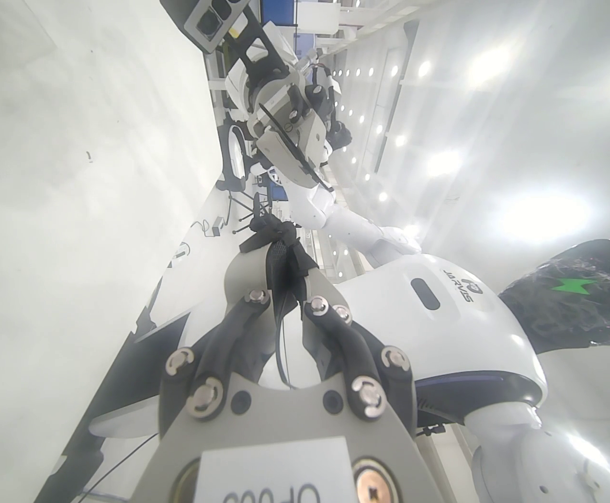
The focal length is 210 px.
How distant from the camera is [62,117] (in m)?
0.201

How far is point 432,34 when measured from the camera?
4402mm

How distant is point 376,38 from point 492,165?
4609 mm

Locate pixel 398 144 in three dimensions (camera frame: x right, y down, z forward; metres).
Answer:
(2.192, -2.556, 5.214)

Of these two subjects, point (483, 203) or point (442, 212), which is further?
point (442, 212)

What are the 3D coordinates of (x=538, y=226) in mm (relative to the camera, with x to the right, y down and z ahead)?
(3208, -352, 3152)

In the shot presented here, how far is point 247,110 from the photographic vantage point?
0.841 ft

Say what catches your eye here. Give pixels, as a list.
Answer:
- thin black strap (278, 345)

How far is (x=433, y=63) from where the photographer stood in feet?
14.469

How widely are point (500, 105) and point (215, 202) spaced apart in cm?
455.5

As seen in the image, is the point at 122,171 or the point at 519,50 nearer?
the point at 122,171

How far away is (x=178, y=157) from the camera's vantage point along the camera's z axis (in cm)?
43.2

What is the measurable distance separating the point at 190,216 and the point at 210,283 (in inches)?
81.40

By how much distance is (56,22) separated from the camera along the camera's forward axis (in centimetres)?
19.6

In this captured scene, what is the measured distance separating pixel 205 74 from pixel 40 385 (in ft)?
2.411

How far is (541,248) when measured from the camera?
3145 millimetres

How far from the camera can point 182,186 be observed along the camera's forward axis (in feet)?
1.461

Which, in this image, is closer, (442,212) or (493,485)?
(493,485)
